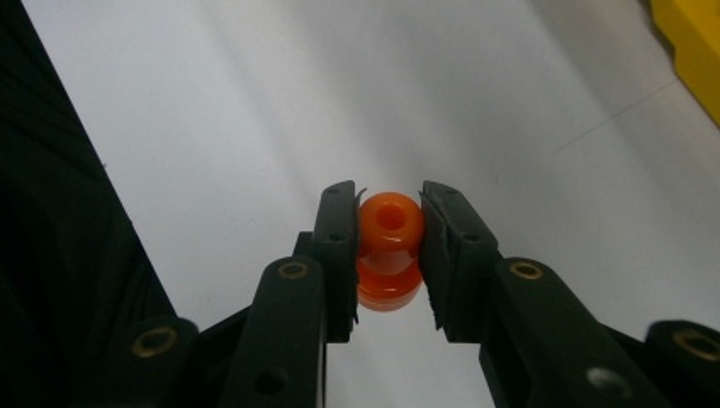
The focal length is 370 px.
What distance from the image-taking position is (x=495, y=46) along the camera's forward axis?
19.3 cm

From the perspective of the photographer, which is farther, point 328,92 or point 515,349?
point 328,92

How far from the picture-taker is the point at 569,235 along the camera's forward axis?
0.182 m

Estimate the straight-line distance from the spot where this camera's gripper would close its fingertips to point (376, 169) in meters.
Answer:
0.086

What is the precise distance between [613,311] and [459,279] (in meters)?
0.149

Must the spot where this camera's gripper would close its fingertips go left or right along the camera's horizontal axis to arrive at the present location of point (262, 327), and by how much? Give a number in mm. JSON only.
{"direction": "left", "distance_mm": 24}

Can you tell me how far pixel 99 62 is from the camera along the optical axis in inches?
8.47

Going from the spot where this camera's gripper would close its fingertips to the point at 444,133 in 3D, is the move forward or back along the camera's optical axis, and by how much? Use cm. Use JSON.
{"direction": "forward", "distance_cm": 8.0}

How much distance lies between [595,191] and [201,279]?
0.685ft

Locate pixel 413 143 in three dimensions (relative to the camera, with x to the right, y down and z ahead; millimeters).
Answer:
(28, -31, 194)

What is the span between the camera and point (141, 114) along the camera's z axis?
0.210 meters

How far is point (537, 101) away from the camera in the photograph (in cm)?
18.8

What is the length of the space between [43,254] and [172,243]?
14.7 cm

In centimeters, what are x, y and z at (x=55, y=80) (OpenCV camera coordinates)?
(-24.4, -9.9, 29.4)

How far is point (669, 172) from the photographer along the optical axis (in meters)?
0.179

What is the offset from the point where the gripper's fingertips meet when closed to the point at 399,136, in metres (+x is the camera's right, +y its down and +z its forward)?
(0.013, -0.042, 0.082)

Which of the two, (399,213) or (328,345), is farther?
(328,345)

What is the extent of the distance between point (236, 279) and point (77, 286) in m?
0.165

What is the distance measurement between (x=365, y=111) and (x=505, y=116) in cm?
7.2

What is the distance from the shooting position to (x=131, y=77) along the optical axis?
0.697 feet

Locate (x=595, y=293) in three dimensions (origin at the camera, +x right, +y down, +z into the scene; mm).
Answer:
(115, 44, 179)

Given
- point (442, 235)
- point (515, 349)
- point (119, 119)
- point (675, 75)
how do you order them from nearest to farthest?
point (515, 349) < point (442, 235) < point (675, 75) < point (119, 119)

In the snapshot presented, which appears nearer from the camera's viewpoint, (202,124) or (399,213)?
(399,213)

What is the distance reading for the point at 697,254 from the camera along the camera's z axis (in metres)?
0.175

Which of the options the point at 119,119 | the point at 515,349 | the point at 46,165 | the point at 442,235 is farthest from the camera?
the point at 46,165

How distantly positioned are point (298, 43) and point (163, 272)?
146mm

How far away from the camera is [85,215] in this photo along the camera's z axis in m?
0.281
